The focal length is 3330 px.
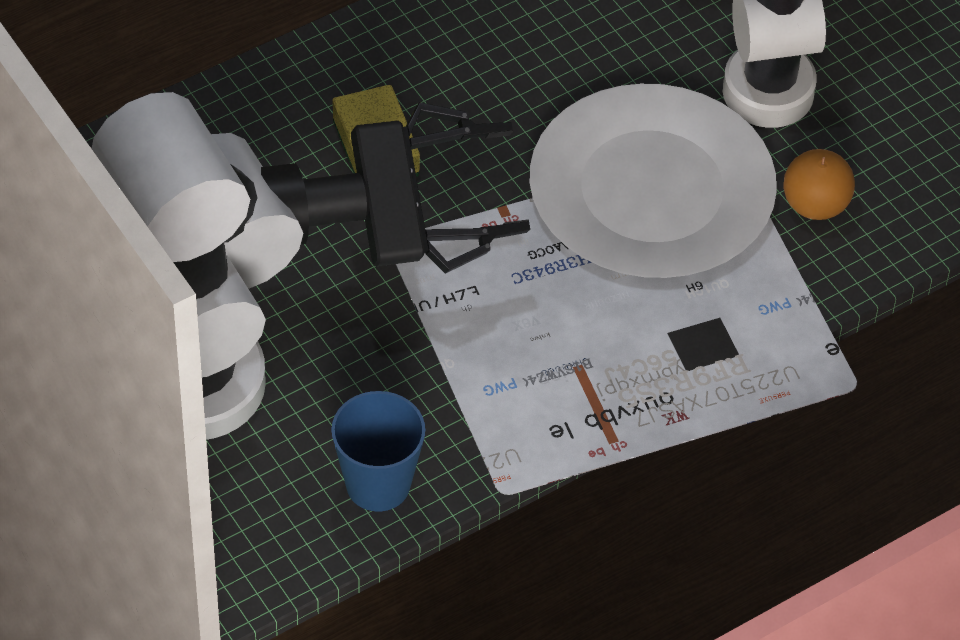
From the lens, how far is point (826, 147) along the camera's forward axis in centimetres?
345.4

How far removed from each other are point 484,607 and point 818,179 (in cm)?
88.6

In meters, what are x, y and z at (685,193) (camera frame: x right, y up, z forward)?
(0.210, 0.129, 3.406)

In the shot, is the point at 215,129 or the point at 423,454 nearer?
the point at 423,454

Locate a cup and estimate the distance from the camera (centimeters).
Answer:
[378, 447], 319.8 centimeters

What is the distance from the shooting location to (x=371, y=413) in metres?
3.162

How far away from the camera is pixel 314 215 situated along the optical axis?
10.499 ft

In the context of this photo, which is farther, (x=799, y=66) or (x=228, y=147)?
(x=799, y=66)

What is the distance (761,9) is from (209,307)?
0.679 m

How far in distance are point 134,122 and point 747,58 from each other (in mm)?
726

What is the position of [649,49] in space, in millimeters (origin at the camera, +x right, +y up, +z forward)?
(179, 286, 3526)

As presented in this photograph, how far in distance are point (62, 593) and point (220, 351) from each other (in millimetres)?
475

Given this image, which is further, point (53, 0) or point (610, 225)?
point (53, 0)

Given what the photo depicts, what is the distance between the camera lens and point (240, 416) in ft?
10.543

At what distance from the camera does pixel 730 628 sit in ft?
13.128

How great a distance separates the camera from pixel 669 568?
404.9 centimetres

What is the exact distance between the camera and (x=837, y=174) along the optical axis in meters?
3.353

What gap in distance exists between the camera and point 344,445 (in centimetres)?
316.2
